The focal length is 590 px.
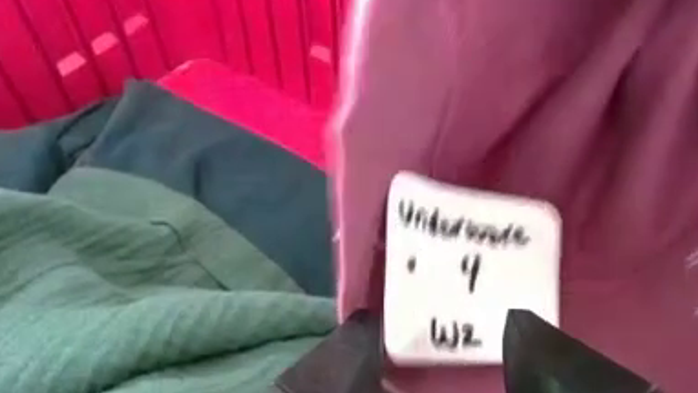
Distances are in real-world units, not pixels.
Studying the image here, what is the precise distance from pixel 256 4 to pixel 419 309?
15.95 inches

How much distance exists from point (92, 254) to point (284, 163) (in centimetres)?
15.7

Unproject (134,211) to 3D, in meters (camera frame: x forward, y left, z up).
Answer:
(0.332, 0.119, -0.009)

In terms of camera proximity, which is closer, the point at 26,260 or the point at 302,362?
the point at 302,362

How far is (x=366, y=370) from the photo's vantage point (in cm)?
8.0

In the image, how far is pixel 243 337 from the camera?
215mm

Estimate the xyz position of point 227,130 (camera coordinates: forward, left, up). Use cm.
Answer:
(42.0, 8.4, 4.5)

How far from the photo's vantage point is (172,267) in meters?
0.309

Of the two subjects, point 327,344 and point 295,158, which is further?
point 295,158

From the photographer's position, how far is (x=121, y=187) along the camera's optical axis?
1.156 ft

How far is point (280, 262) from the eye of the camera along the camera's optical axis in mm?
352

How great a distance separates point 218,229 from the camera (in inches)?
13.36

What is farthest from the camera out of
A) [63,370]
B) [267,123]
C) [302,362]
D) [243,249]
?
[267,123]

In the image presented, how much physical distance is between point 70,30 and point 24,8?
1.42 inches

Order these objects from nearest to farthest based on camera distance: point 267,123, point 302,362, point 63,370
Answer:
point 302,362 < point 63,370 < point 267,123

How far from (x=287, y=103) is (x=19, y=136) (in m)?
0.201

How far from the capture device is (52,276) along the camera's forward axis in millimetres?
256

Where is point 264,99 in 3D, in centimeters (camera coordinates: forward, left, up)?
(51.1, 7.1, 8.1)

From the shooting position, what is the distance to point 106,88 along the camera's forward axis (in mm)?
494

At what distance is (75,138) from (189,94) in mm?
104

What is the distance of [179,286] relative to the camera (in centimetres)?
30.5

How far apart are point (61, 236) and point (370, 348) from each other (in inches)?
9.49
